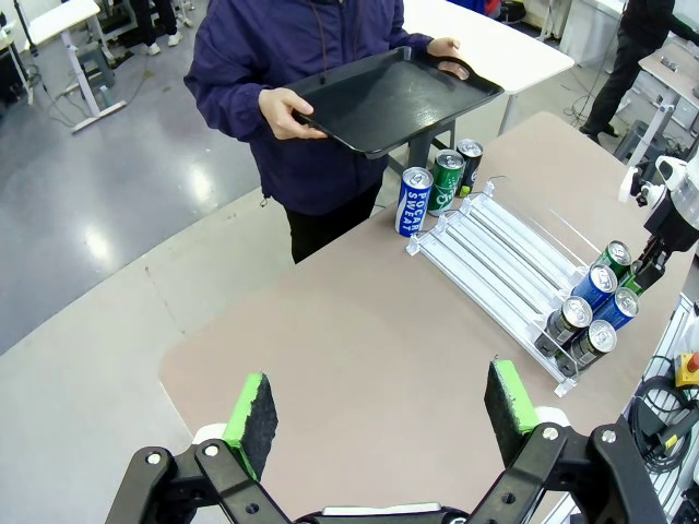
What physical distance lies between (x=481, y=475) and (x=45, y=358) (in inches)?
73.57

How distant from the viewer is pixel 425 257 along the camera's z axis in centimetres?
70.9

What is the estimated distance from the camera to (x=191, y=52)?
9.636 feet

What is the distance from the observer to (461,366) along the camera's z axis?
23.46 inches

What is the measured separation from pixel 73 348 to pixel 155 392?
0.506 m

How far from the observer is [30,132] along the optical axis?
7.937 feet

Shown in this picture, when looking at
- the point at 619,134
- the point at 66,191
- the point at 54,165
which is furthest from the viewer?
the point at 619,134

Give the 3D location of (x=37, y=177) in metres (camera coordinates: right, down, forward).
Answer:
(-2.164, -0.619, 2.100)

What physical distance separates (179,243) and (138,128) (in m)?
1.166

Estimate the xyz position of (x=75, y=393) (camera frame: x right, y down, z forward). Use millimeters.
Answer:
(-1176, 549, 1361)

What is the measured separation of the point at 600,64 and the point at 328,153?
401.4 cm

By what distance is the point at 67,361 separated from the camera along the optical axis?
1.435 meters

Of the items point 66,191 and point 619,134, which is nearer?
point 66,191

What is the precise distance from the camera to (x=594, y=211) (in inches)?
31.02

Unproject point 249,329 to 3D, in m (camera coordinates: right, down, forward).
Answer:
(-0.162, 0.103, 0.628)

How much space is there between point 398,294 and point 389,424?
0.724ft

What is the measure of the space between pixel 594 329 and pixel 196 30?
414.2 centimetres

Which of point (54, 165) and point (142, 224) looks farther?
point (54, 165)

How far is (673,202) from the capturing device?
15.56 inches

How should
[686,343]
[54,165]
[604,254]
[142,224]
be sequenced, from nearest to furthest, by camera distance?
[604,254] → [686,343] → [142,224] → [54,165]

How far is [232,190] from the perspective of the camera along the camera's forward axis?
6.509 ft

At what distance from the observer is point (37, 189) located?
6.672 ft

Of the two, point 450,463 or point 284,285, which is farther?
point 284,285
